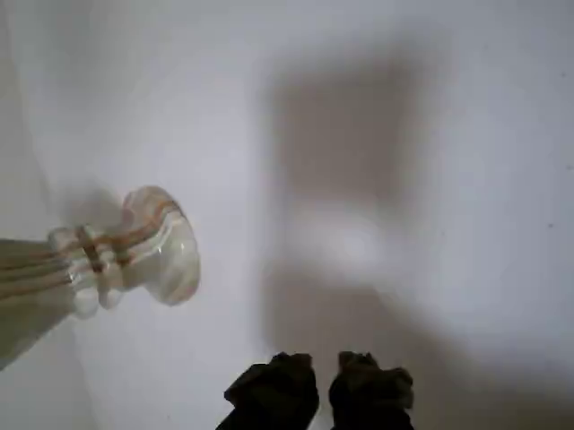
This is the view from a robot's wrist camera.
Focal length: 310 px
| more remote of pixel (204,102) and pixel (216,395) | Pixel (216,395). |
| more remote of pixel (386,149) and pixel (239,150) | Pixel (239,150). |
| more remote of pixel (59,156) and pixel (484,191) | Pixel (59,156). |
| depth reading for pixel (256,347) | 6 inches. |
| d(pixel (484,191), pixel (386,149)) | 1 inch. |
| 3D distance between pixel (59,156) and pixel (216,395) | 10 inches. |
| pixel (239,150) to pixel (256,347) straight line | 4 inches. |
